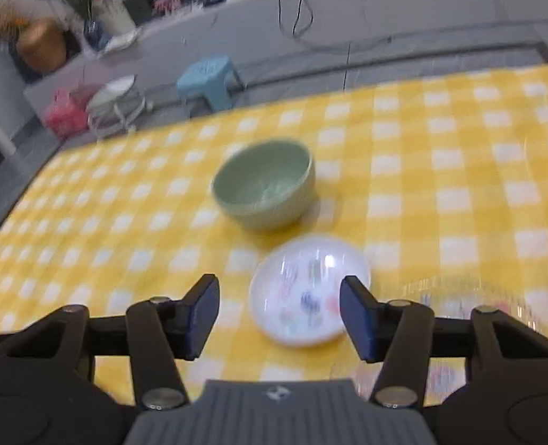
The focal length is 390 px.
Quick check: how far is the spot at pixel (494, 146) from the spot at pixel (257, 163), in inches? 8.9 inches
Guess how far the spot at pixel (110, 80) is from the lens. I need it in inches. 71.7 inches
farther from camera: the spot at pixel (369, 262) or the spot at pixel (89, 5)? The spot at pixel (89, 5)
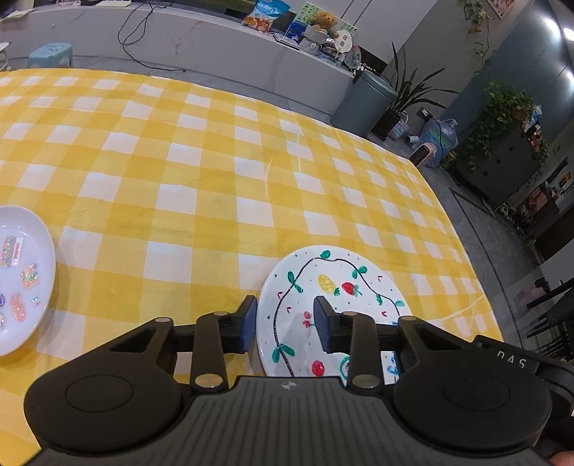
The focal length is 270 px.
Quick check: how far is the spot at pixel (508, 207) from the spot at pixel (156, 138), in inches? 156.5 inches
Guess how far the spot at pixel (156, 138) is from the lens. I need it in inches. 8.0 inches
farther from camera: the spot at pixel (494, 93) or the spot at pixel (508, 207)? The spot at pixel (508, 207)
